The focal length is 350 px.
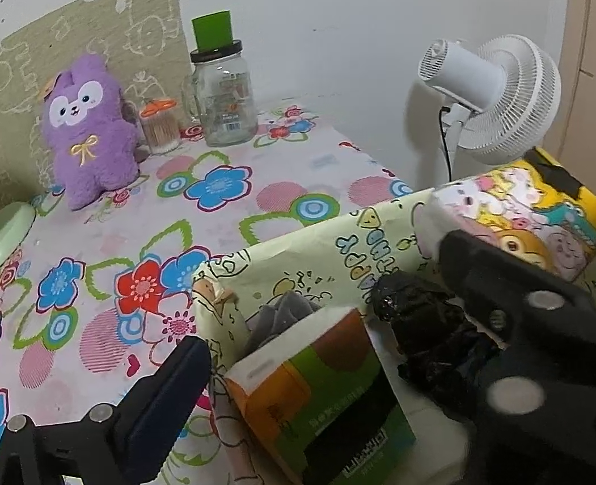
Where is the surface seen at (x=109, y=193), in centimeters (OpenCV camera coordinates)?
(-27.2, -6.7, 44.5)

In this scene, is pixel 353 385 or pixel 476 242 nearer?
pixel 476 242

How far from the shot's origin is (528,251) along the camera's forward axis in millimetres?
91

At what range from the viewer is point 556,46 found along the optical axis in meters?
0.725

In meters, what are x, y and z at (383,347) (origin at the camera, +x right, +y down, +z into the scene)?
(0.046, 0.058, 0.184)

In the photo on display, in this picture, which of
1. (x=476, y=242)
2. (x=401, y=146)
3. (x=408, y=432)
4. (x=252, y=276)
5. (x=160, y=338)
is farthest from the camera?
(x=401, y=146)

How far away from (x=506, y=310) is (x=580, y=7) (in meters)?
1.149

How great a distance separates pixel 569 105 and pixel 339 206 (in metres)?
1.003

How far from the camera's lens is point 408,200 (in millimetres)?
175

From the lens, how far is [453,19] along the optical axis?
61.9 centimetres

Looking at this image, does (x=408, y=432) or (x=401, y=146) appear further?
(x=401, y=146)

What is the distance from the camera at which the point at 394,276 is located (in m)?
0.187

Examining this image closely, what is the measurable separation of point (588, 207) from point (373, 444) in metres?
0.124

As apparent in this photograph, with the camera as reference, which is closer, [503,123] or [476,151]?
[503,123]

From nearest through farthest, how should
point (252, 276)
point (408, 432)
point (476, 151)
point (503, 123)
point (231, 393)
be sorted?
point (231, 393), point (408, 432), point (252, 276), point (503, 123), point (476, 151)

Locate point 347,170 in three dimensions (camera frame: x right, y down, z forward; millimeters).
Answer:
(56, -82, 390)

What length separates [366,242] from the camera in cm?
17.7

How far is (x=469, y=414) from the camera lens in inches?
5.22

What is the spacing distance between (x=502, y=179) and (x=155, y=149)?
1.664 ft

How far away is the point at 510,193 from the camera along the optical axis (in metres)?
0.107

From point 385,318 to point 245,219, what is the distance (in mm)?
206

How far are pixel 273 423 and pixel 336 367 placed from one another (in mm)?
29

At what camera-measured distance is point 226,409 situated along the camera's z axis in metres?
0.108
